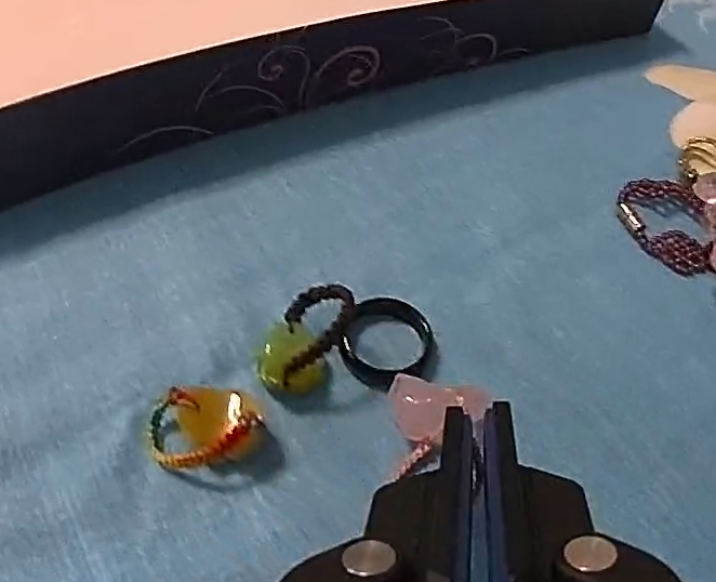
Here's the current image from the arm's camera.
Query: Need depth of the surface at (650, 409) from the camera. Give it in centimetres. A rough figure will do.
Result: 15
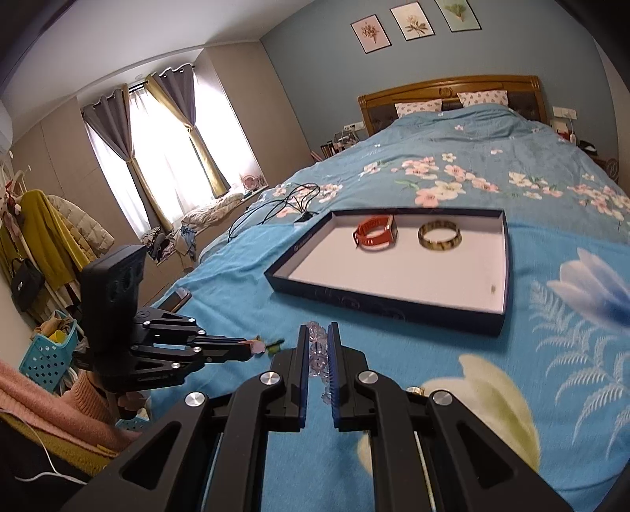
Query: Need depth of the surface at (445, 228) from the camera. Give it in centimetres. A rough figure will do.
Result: 31
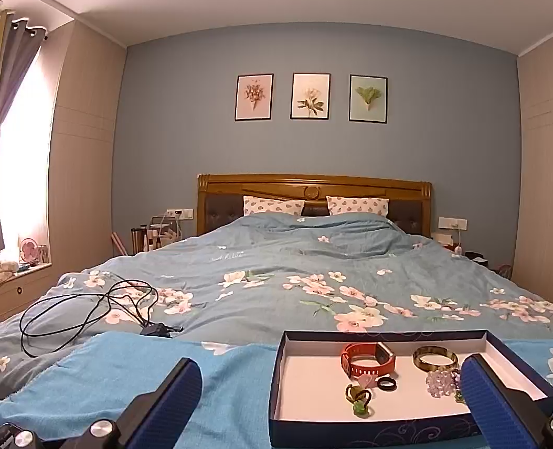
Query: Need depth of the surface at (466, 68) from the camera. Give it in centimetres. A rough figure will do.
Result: 219
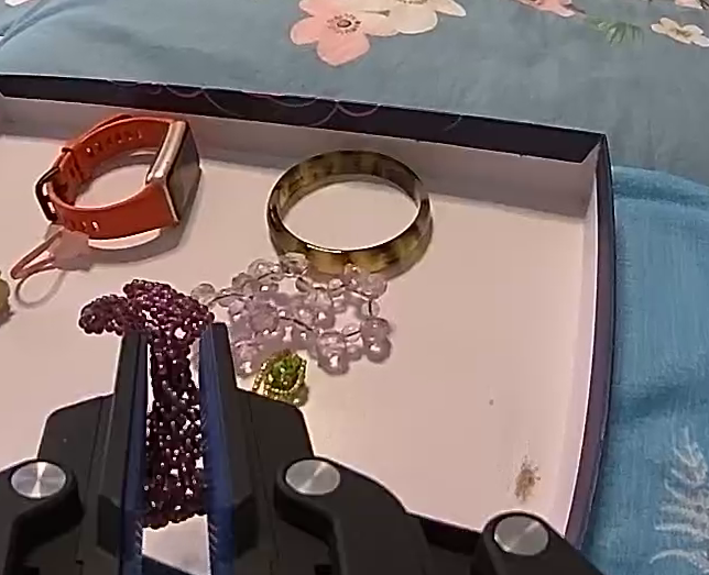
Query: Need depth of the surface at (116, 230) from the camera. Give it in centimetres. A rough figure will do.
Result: 25
